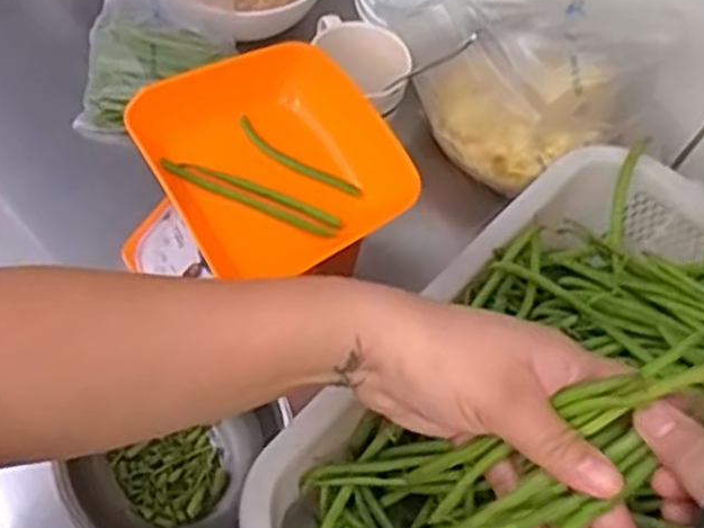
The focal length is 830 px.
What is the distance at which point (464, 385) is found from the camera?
0.362 m

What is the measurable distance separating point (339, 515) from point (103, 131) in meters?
0.384

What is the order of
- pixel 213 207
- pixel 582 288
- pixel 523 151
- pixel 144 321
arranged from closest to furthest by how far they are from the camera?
pixel 144 321 → pixel 213 207 → pixel 582 288 → pixel 523 151

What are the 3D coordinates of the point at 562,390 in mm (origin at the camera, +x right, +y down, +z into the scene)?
(84, 51, 375)

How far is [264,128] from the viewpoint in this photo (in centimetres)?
55.2

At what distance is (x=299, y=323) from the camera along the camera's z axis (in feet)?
1.206

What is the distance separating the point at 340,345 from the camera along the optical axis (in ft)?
1.218

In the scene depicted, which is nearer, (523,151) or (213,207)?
(213,207)

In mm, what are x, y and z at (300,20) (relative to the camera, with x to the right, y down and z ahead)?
(-48, -222, 749)

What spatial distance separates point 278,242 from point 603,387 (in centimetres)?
23.1

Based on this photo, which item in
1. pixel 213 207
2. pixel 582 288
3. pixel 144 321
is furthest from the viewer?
pixel 582 288

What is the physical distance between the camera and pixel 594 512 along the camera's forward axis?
0.371 metres

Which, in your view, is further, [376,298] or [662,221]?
[662,221]

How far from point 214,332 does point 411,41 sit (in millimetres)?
403

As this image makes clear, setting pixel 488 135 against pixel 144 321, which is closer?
pixel 144 321

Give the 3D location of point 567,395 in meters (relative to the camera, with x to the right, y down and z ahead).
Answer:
(0.085, 0.053, 0.374)

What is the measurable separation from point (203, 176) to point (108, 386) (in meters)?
0.217

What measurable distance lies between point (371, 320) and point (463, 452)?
79 millimetres

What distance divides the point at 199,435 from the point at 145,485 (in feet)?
0.168

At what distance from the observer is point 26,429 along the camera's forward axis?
34.2cm

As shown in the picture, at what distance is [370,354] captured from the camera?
1.227ft

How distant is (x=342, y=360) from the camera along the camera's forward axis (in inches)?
14.85

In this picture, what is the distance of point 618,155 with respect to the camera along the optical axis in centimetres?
64.4
